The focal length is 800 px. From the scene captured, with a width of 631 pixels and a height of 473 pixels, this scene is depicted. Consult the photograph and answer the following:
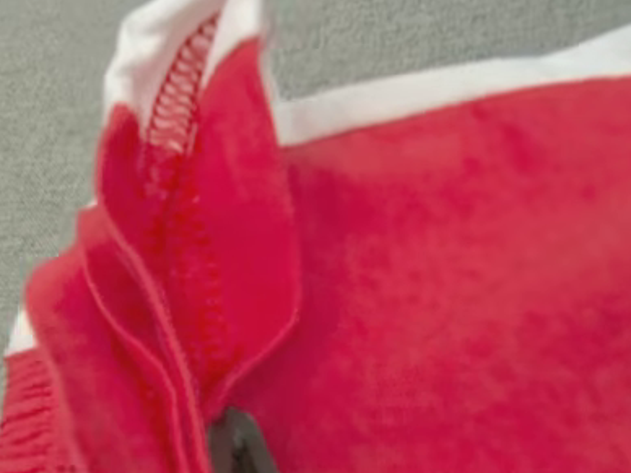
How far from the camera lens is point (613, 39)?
17.2cm

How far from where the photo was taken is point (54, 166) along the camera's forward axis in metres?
0.210

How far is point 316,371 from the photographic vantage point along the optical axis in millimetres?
125

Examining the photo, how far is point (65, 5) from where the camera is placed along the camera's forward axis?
26.2 cm

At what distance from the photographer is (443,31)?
0.645ft

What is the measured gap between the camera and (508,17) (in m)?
0.194

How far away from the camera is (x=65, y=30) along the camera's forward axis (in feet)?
0.826
